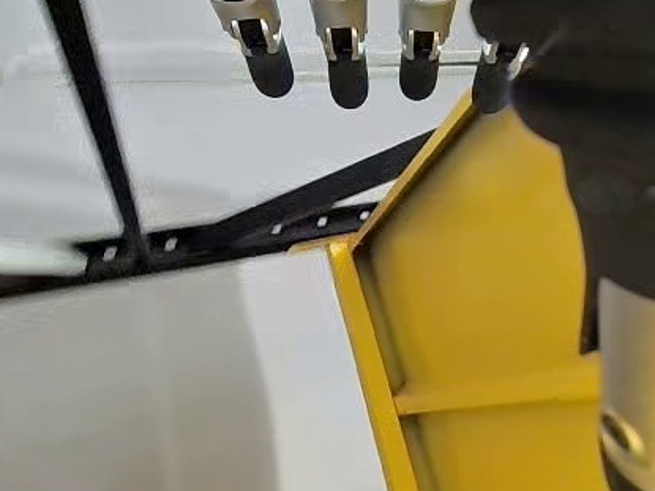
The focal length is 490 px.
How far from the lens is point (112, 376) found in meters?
0.66

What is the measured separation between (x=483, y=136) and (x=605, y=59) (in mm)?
263

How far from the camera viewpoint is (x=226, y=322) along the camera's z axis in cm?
71.8

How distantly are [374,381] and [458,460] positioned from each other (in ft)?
0.31

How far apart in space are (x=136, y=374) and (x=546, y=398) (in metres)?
0.54

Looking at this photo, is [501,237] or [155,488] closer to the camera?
[501,237]

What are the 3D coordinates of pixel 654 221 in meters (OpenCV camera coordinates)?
(0.042, -0.003, 0.061)

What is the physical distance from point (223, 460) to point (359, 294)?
34.5cm

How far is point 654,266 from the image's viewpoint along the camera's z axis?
0.06 meters

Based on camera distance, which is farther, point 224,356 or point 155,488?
point 224,356

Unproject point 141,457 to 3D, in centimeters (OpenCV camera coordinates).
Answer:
(-22.9, 26.3, 64.4)

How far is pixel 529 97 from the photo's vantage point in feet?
0.23

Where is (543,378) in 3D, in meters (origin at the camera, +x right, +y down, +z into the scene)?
(0.130, 0.080, 0.289)

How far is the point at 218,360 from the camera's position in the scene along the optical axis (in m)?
0.70

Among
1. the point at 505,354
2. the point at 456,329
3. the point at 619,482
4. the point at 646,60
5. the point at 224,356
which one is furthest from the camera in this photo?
the point at 224,356

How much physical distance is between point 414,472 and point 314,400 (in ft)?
1.00

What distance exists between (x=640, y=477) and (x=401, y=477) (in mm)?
375

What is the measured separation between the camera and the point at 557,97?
0.06 metres

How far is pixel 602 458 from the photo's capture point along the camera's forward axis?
8.4 centimetres

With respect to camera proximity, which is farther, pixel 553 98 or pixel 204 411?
pixel 204 411

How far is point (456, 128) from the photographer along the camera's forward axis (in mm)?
319

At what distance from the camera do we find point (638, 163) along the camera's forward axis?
59 millimetres

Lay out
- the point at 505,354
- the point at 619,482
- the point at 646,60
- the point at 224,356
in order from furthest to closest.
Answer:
the point at 224,356 > the point at 505,354 > the point at 619,482 > the point at 646,60
